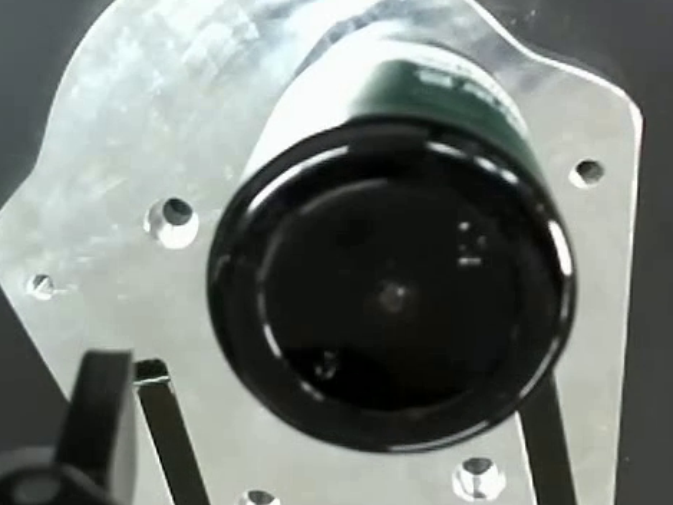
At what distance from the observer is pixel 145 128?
29.0 cm

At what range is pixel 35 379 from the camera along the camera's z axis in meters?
0.34

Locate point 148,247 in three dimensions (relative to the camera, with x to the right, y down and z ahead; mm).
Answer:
(-55, -1, 302)

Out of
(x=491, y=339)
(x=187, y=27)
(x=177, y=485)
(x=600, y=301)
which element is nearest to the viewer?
(x=491, y=339)

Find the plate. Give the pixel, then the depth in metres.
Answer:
(164, 93), 0.286 metres

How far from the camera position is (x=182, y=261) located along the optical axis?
30.3 cm

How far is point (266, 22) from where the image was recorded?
10.97 inches

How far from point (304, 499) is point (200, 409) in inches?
1.77

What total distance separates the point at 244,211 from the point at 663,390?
20.2 centimetres

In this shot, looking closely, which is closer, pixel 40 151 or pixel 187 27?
pixel 187 27

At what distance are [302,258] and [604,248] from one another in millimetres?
145

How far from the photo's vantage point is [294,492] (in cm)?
33.1

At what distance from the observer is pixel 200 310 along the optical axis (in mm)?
308

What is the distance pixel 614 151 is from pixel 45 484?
0.21m

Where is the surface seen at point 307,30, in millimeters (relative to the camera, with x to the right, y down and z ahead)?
(-8, -58, 279)

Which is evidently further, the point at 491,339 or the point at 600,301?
the point at 600,301

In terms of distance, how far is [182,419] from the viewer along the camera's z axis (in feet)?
1.06

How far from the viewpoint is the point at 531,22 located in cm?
29.5
